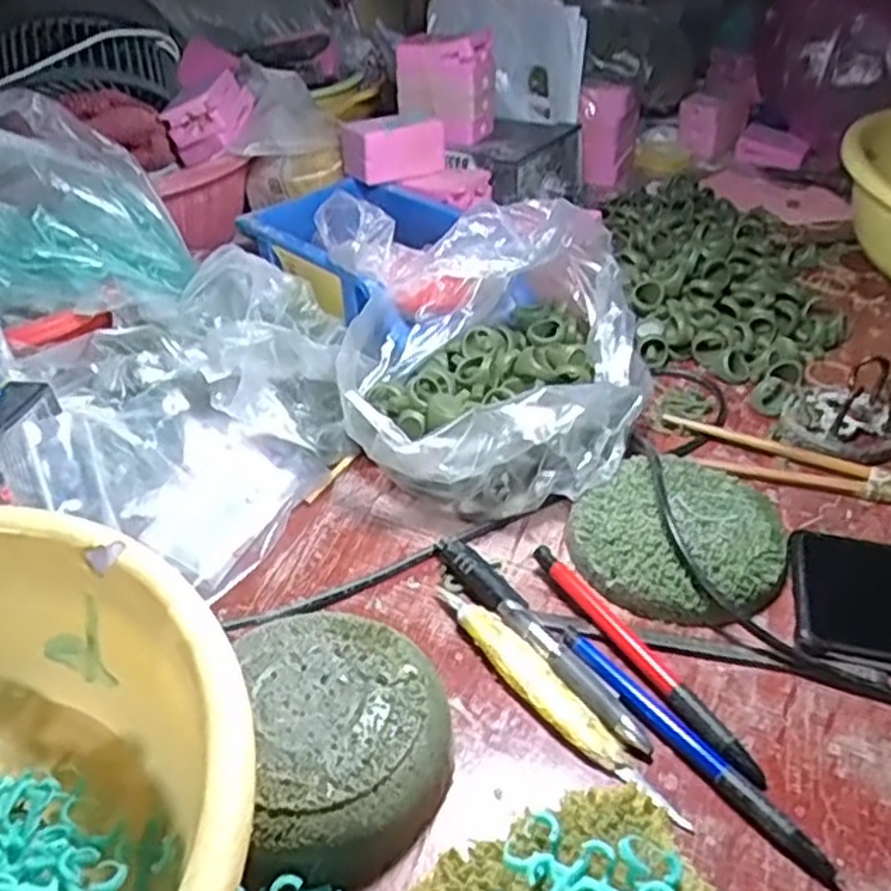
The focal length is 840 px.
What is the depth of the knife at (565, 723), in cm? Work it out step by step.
Edges: (439, 586), (684, 830)
Physical size across the view ≈ 15.0 cm
Size in pixels = √((684 − 439)² + (830 − 586)²) = 346 px
Depth = focal length × physical size / size in pixels = 840 × 15.0 / 346 = 36.4 cm
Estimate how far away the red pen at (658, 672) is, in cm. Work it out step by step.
Edges: (535, 549), (765, 787)
Physical size across the view ≈ 14.8 cm
Size in pixels = √((765 − 535)² + (787 − 549)²) = 331 px
Depth = focal length × physical size / size in pixels = 840 × 14.8 / 331 = 37.6 cm
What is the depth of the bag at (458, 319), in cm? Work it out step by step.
Edges: (336, 371), (649, 373)
Physical size across the view ≈ 18.5 cm
Size in pixels = √((649 − 336)² + (373 − 371)²) = 313 px
Depth = focal length × physical size / size in pixels = 840 × 18.5 / 313 = 49.6 cm
